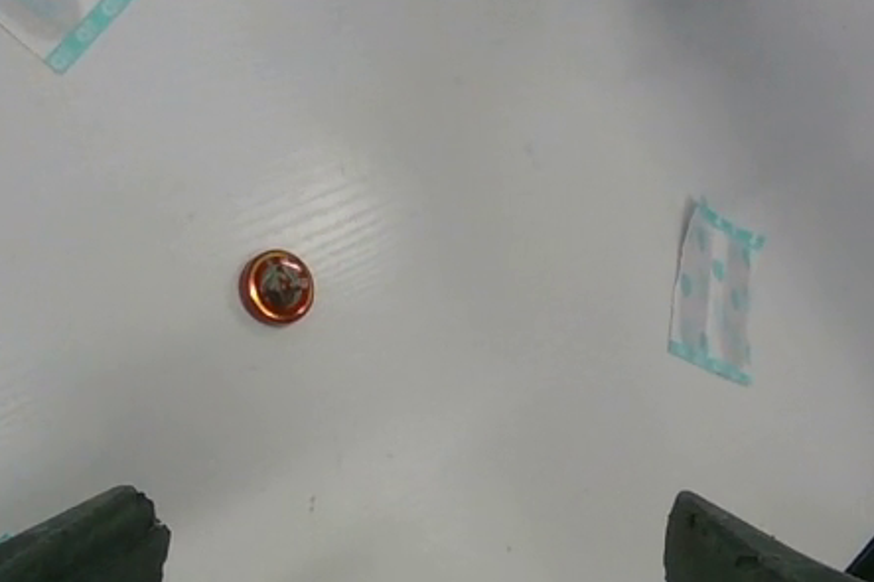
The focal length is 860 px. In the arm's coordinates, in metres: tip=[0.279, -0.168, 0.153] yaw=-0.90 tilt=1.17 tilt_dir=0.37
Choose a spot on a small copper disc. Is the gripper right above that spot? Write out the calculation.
Small copper disc: at (275, 283)
Going straight down, the gripper lands at: (159, 527)
Offset right in the image ≈ 0.032 m
Offset up in the image ≈ 0.083 m
Image right, in the arm's axes = (cos(yaw), sin(yaw)) = (cos(-0.90), sin(-0.90)) = (0.622, -0.783)
Image up, in the arm's axes = (-sin(yaw), cos(yaw)) = (0.783, 0.622)
Move = offset right × image right + offset up × image up = 0.032 × (0.622, -0.783) + 0.083 × (0.783, 0.622) = (0.085, 0.027) m
Goal = tip + move = (0.279, -0.168) + (0.085, 0.027) = (0.364, -0.141) m
Length of the move = √(0.085² + 0.027²) = 0.089 m
Lined up (within 0.02 m)? 0.089 ≥ 0.02, so no
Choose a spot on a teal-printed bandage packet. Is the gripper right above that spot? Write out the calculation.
Teal-printed bandage packet: at (717, 247)
Going straight down, the gripper lands at: (159, 527)
Offset right in the image ≈ 0.286 m
Offset up in the image ≈ 0.157 m
Image right, in the arm's axes = (cos(yaw), sin(yaw)) = (cos(-0.90), sin(-0.90)) = (0.622, -0.783)
Image up, in the arm's axes = (-sin(yaw), cos(yaw)) = (0.783, 0.622)
Move = offset right × image right + offset up × image up = 0.286 × (0.622, -0.783) + 0.157 × (0.783, 0.622) = (0.301, -0.126) m
Goal = tip + move = (0.279, -0.168) + (0.301, -0.126) = (0.580, -0.294) m
Length of the move = √(0.301² + (-0.126)²) = 0.326 m
Lined up (within 0.02 m)? 0.326 ≥ 0.02, so no
